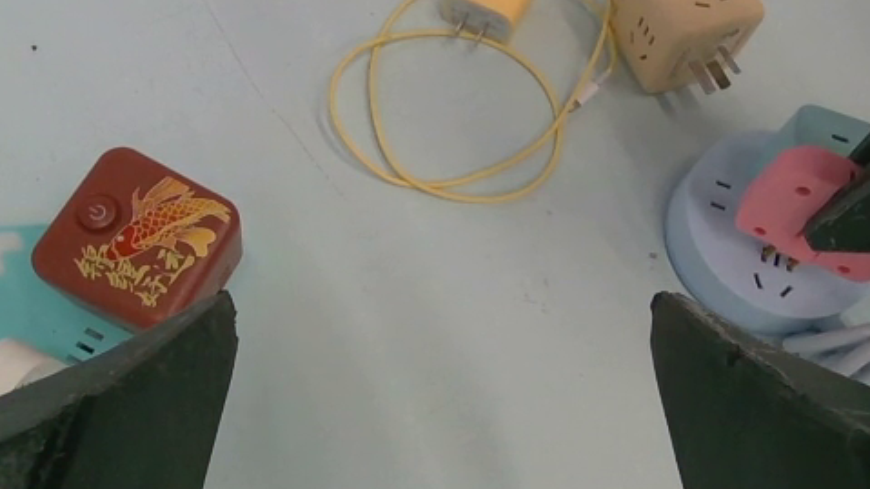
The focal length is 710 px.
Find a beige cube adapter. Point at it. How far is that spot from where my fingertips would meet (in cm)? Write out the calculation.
Where the fingertips would meet: at (440, 311), depth ≈ 14.9 cm
Beige cube adapter: at (687, 11), depth ≈ 35.5 cm
Ahead = object depth − fingertip depth = 35.5 − 14.9 = 20.6 cm
Right of the fingertips ≈ 12.1 cm
Down from the fingertips ≈ -12.6 cm
Total distance = √(ahead² + right² + down²) = √(20.6² + 12.1² + (-12.6)²) = 27.0 cm
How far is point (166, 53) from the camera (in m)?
0.39
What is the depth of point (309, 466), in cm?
31.2
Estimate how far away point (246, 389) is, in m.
0.32
